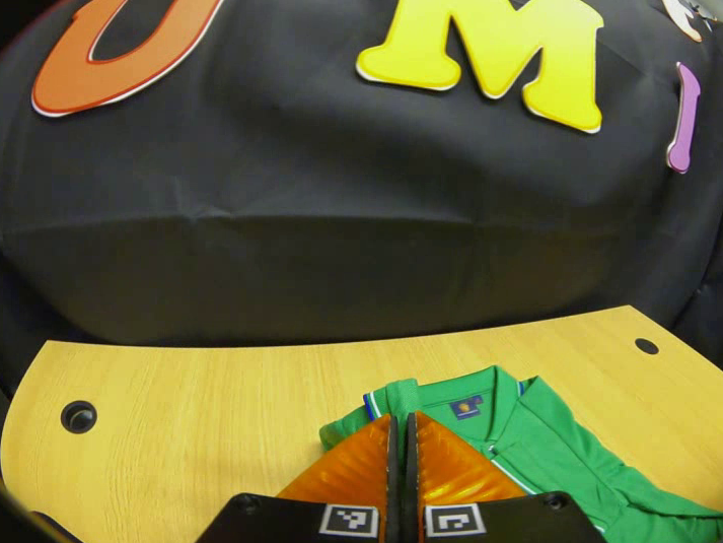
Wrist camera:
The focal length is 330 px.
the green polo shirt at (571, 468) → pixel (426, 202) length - 337 mm
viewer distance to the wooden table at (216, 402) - 279 mm
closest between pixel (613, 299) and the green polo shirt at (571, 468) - the green polo shirt at (571, 468)
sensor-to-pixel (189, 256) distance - 307 mm
